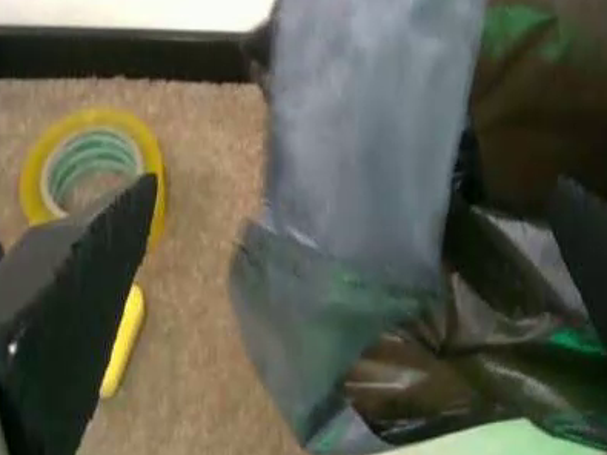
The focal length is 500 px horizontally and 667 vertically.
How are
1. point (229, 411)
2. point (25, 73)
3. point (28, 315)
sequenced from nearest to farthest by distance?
1. point (28, 315)
2. point (229, 411)
3. point (25, 73)

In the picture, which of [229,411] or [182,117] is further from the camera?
[182,117]

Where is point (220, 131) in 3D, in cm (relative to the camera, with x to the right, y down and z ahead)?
(-9.0, -7.9, 54.3)

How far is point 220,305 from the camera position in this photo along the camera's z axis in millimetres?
459

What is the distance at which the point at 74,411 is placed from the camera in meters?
0.09

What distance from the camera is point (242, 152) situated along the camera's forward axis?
53.5 cm

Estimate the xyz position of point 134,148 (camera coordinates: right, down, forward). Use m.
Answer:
(-0.160, -0.056, 0.471)

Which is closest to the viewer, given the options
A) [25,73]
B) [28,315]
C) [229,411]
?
[28,315]

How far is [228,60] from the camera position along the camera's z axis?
0.55 m

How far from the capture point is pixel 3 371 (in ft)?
0.24

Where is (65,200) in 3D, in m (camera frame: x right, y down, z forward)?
(-0.226, -0.019, 0.474)

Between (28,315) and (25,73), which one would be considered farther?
(25,73)

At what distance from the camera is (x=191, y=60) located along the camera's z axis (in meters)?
0.55

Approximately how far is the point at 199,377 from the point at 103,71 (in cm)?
28.5

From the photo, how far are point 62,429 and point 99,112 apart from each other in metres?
0.44

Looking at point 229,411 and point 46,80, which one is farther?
point 46,80

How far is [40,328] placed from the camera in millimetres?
80

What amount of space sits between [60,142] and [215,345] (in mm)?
204

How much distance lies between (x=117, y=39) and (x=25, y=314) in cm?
49.7

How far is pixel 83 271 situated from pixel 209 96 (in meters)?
0.49

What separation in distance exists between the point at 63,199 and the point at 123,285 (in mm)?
410

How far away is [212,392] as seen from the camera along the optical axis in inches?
16.70

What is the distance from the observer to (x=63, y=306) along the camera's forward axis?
0.09 metres
